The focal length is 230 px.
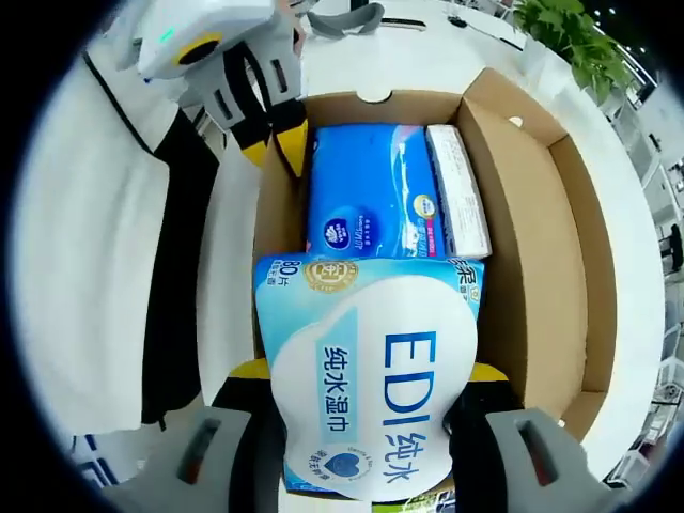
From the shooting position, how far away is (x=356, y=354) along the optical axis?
6.8 cm

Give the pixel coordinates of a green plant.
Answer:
(561, 32)

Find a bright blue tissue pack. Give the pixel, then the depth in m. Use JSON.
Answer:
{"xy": [369, 192], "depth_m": 0.152}

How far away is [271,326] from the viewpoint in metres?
0.07

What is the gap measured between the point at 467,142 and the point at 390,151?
0.07 m

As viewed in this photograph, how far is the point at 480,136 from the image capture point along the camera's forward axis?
0.434 ft

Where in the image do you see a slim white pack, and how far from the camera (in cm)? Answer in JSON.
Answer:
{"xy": [457, 192], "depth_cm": 14.5}

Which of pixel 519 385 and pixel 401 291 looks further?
pixel 519 385

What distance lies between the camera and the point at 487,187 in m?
0.14

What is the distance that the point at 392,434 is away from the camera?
0.213 feet

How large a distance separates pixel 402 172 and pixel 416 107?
65 mm

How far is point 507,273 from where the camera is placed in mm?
121

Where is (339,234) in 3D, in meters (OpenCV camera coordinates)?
(-0.013, -0.018, 0.147)

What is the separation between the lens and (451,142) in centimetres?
15.5

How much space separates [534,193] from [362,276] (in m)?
0.16

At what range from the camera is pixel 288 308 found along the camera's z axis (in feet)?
0.24

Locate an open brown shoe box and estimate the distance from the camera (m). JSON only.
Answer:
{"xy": [534, 246], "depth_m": 0.119}

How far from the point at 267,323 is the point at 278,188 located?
0.362 ft

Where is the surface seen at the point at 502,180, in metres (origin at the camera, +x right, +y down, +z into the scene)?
(0.095, -0.054, 0.121)

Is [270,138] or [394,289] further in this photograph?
[270,138]
